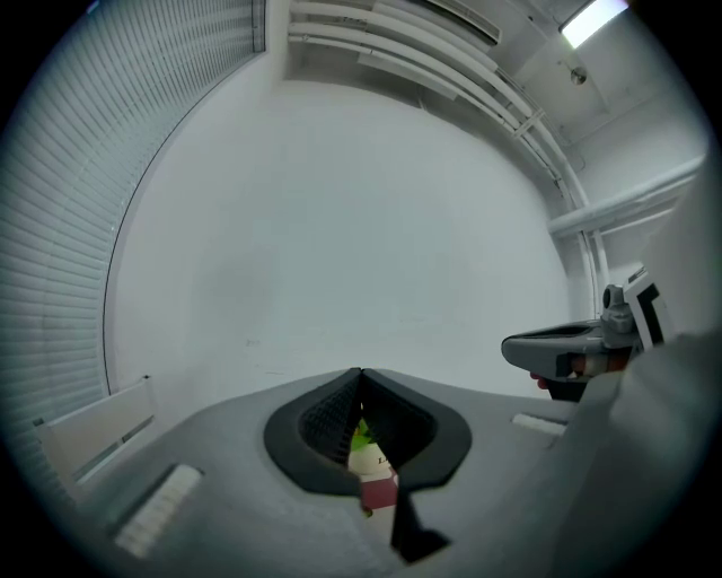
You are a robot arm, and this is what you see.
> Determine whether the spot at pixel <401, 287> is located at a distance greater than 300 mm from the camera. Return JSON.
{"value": true}
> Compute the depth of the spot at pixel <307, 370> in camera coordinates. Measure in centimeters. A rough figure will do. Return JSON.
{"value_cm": 49}
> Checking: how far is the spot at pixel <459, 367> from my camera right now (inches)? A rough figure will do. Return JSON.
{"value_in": 24}
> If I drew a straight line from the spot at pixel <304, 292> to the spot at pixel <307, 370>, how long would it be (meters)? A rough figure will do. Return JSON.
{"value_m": 0.25}
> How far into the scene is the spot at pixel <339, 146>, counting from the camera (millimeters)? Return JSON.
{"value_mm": 556}
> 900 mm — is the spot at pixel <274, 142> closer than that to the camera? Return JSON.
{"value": true}
